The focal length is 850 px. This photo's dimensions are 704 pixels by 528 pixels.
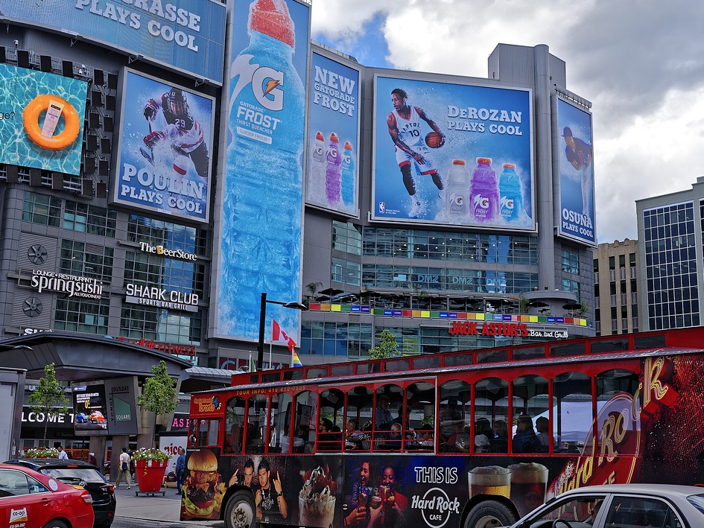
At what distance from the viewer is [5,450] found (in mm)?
24441

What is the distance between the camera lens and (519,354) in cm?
1393

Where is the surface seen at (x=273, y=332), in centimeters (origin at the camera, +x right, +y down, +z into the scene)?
(-374, 330, 4096)

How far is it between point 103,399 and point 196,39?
40942 millimetres

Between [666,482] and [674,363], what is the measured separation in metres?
1.66

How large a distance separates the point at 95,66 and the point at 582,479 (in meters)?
68.1

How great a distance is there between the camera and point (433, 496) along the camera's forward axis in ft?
47.1

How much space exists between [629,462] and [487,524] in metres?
2.72

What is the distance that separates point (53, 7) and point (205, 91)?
593 inches

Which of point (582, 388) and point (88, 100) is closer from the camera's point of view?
point (582, 388)

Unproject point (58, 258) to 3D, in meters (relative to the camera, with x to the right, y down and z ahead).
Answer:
(-23.22, -0.41, 68.53)

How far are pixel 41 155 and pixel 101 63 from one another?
34.6 ft

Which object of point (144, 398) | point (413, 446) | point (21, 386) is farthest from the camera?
point (144, 398)

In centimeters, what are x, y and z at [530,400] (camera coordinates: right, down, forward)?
(285, 218, 1343)

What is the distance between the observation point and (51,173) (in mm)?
68776

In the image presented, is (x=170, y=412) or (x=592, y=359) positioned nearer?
(x=592, y=359)

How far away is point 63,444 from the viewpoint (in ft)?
216

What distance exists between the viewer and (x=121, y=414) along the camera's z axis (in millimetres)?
40610

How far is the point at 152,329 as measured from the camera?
240 ft

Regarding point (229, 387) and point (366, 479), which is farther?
point (229, 387)

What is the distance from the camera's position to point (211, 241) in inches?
3050

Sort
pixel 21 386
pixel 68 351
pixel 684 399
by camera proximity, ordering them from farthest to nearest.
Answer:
1. pixel 68 351
2. pixel 21 386
3. pixel 684 399

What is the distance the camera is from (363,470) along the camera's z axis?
15.6 metres
